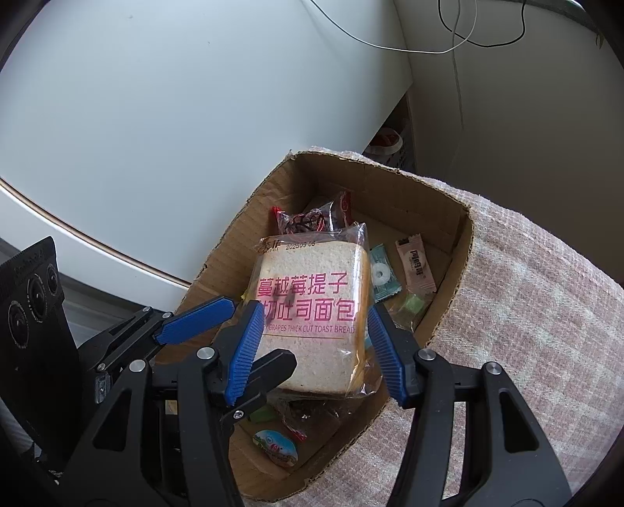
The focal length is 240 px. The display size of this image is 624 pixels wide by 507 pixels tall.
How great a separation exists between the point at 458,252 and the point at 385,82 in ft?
1.319

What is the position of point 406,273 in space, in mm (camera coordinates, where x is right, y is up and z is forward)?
(73, -21, 178)

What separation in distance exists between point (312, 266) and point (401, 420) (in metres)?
0.137

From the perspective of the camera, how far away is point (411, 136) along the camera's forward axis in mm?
607

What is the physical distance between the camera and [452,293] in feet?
0.368

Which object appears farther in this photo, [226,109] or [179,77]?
[226,109]

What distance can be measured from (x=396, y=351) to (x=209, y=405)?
6.6cm

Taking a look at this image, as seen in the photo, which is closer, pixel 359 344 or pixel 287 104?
pixel 359 344

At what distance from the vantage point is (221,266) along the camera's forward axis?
0.665 ft

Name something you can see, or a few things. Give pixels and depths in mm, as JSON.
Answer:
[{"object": "toast", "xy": [312, 311], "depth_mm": 139}]

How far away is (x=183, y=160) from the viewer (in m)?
0.194

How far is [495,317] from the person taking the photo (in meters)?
0.140

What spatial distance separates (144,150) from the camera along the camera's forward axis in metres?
0.160

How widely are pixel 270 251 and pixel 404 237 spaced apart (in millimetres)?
110

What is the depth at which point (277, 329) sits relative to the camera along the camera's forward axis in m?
0.141

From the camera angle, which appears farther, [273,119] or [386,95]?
[386,95]

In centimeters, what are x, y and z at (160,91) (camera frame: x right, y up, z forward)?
(-13.1, 13.4, 14.4)

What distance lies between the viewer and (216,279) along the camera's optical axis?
203 mm
